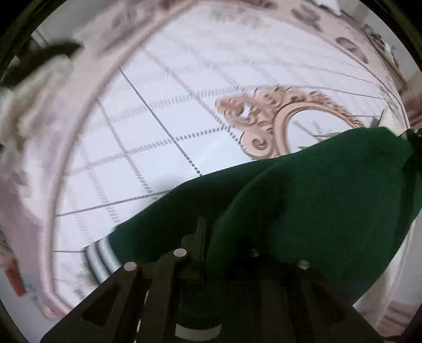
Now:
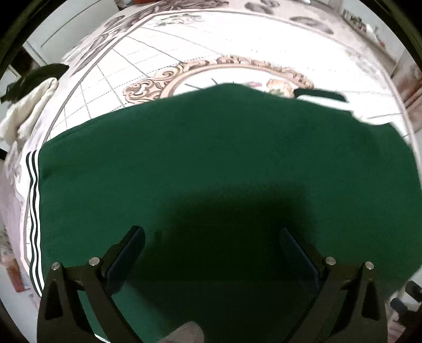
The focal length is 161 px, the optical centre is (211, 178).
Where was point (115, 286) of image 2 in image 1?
on the gripper
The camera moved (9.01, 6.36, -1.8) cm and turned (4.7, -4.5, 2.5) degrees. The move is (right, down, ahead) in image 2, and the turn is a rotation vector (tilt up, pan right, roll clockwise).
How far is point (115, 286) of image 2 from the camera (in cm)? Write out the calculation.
Same point in image 1: it moves with the camera, so can't triangulate
Estimated depth ≈ 5.6 cm
